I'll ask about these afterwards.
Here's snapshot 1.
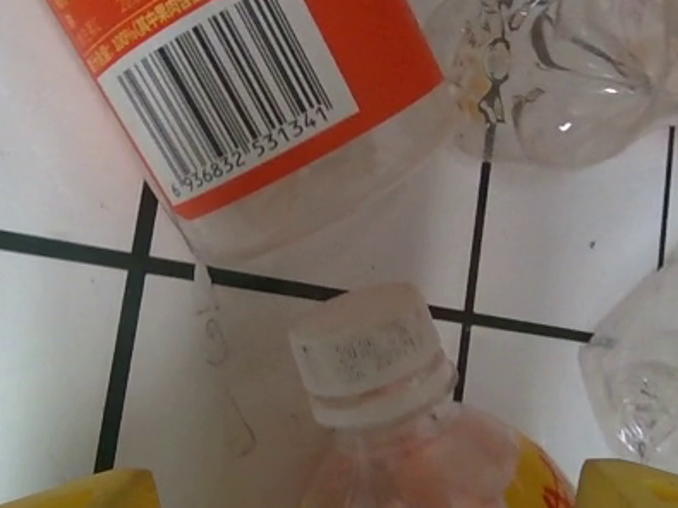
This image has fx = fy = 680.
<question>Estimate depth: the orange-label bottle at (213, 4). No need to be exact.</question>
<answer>Around 10 cm.</answer>
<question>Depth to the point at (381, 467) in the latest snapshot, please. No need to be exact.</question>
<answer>Estimated at 13 cm.</answer>
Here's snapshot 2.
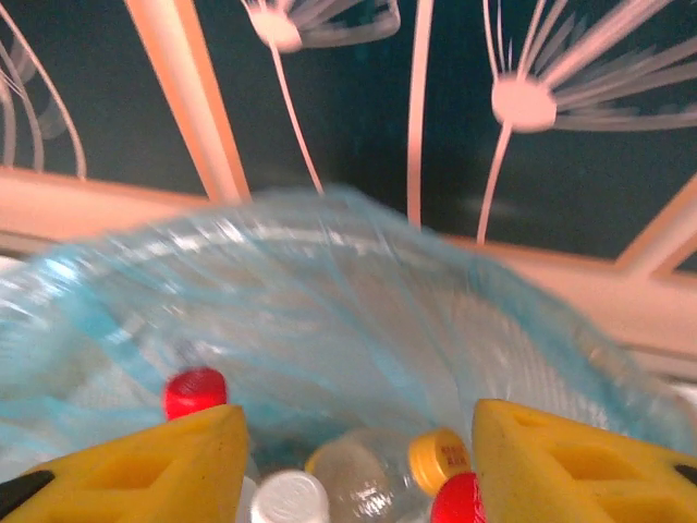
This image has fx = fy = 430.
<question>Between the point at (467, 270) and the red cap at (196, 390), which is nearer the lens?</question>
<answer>The point at (467, 270), it seems.</answer>
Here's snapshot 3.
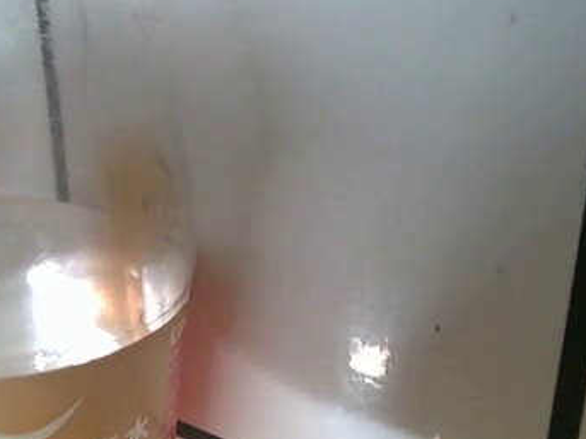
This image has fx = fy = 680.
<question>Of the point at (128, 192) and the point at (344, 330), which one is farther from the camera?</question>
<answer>Probably the point at (128, 192).</answer>
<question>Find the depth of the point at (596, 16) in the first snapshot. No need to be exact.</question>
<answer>Approximately 15 cm.</answer>
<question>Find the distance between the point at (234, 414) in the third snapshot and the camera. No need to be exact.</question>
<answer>It's 12 cm away.</answer>
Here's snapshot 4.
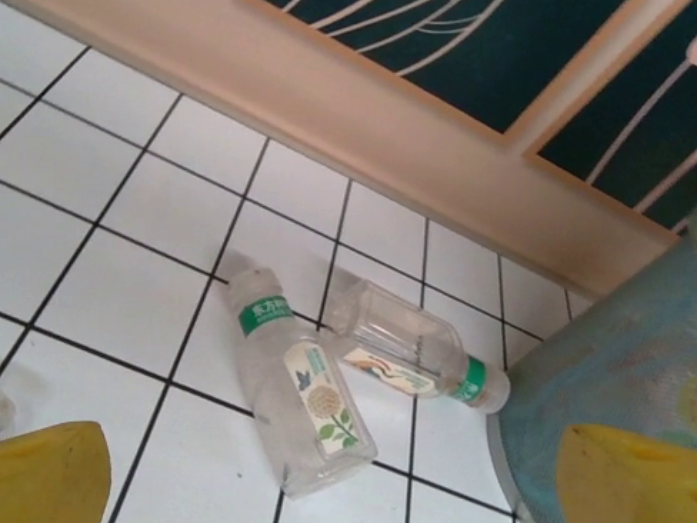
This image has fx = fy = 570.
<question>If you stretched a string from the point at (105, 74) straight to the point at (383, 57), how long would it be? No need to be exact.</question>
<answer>Best guess: 27 cm.</answer>
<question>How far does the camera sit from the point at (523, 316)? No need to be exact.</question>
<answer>Roughly 63 cm from the viewpoint.</answer>
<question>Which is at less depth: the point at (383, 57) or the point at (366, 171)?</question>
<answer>the point at (383, 57)</answer>
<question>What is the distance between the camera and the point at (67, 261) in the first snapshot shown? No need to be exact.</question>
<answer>About 14 cm.</answer>
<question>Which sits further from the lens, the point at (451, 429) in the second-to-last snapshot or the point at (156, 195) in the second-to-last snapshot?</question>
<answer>That's the point at (156, 195) in the second-to-last snapshot.</answer>
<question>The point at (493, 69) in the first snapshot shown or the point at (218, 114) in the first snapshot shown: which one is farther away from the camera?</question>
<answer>The point at (493, 69) in the first snapshot shown is deeper.</answer>
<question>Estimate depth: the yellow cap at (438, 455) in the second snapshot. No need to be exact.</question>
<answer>Around 21 cm.</answer>
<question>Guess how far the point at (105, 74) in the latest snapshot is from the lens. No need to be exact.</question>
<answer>53 cm, roughly.</answer>
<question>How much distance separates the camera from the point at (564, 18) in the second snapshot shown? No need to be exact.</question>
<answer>About 21 cm.</answer>
